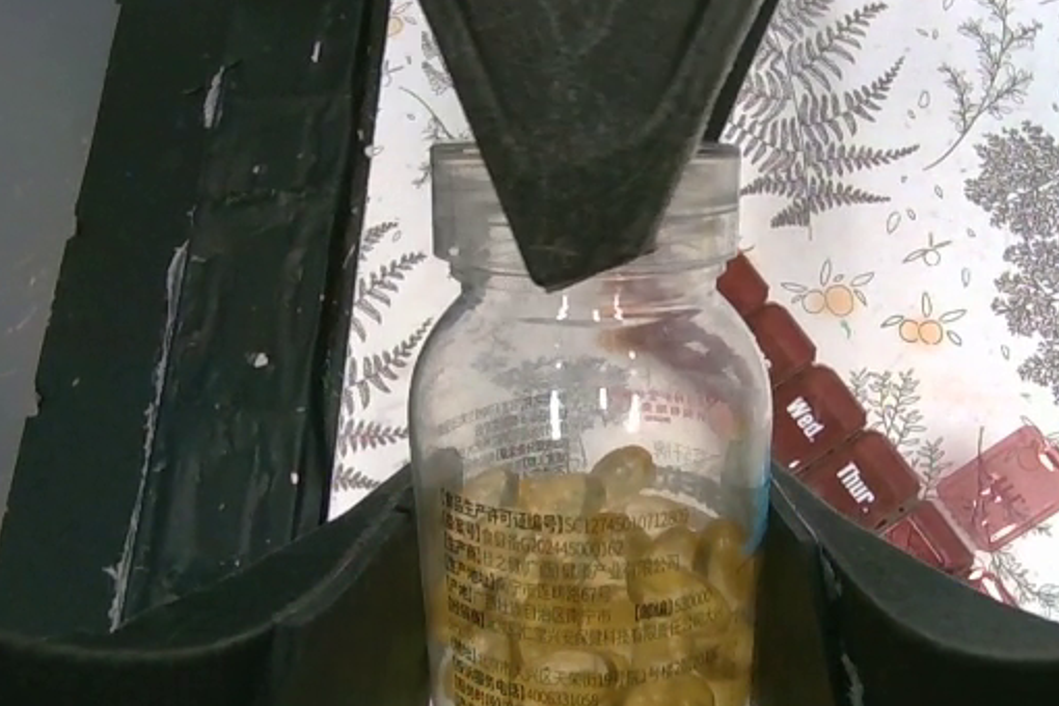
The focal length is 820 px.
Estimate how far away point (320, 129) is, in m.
0.36
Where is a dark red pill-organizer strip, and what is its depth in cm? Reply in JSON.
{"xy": [1022, 480], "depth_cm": 26.4}
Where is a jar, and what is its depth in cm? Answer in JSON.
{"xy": [592, 416], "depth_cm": 9.8}
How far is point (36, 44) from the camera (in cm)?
38.7
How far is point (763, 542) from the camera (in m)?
0.12
